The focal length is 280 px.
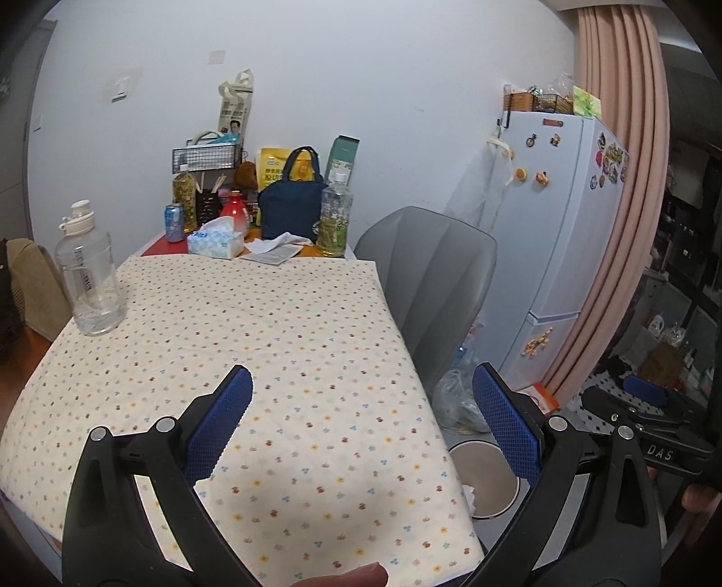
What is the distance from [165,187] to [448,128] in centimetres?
128.1

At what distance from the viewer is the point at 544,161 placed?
2.865 feet

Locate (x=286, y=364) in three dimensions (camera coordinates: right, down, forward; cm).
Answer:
(-11.1, 11.2, 39.5)

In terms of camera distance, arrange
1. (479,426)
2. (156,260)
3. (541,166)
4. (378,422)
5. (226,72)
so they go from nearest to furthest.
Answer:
(378,422), (156,260), (226,72), (541,166), (479,426)

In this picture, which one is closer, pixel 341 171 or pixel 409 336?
pixel 409 336

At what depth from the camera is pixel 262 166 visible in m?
0.858

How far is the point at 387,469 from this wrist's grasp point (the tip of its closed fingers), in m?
0.221

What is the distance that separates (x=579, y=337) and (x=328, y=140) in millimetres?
1549

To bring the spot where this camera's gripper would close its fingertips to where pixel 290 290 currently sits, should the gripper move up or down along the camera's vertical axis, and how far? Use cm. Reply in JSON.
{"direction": "up", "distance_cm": 3.3}

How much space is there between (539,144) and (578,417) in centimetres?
155.7

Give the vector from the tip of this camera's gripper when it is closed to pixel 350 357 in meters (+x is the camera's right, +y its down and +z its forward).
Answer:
(-0.016, 0.074, 0.303)

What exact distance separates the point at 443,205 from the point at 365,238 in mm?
551

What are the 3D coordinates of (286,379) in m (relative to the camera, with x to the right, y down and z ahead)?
(-0.104, 0.127, 0.368)

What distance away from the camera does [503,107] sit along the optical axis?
3.408 feet

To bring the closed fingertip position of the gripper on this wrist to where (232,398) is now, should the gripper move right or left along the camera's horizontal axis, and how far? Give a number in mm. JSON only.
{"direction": "left", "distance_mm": 48}

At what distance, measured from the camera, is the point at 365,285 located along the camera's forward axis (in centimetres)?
66.6

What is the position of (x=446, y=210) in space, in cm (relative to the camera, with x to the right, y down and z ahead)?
(41.5, -38.5, 127.0)

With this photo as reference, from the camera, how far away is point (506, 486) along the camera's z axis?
551 millimetres

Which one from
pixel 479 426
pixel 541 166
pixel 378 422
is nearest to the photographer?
pixel 378 422

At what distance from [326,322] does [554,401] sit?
1450mm

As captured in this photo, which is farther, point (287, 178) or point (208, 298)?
point (287, 178)

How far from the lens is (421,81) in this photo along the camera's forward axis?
3.088ft

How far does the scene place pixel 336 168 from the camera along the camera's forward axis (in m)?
1.010

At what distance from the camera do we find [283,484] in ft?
0.756

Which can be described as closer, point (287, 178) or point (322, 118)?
point (287, 178)

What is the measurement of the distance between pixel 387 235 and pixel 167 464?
90.8 cm

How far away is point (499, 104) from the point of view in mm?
1036
